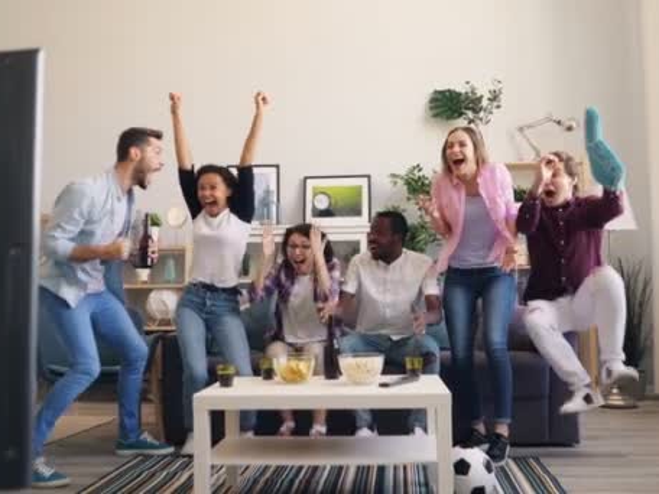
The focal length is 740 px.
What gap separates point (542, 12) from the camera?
15.9 ft

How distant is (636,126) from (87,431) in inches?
146

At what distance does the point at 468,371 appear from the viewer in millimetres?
2777

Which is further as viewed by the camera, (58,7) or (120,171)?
(58,7)

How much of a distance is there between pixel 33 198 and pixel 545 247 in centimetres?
247

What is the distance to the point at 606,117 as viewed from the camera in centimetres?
475

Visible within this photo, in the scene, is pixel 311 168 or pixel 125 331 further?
pixel 311 168

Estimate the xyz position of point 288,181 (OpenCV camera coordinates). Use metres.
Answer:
(-0.27, -0.43, 4.92)

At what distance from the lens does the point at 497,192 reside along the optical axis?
9.19ft

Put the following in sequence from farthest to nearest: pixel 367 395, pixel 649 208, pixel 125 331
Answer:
pixel 649 208, pixel 125 331, pixel 367 395

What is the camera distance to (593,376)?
4084mm

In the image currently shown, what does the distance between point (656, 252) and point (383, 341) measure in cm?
195

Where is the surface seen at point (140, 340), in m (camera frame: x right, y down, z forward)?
(-0.72, 0.36, 2.83)

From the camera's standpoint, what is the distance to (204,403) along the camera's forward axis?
2.03 meters

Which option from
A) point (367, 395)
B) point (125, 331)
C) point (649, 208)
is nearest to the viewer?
point (367, 395)

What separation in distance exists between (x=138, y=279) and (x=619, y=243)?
3071 mm

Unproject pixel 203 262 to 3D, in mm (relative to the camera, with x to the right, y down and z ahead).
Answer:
(-495, 59, 2914)

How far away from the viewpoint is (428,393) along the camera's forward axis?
1980 mm

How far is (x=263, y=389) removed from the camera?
7.03ft

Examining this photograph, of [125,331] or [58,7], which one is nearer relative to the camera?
[125,331]

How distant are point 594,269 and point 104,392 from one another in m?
3.24

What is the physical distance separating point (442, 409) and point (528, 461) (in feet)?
2.91

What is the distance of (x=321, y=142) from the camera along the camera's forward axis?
4914 millimetres
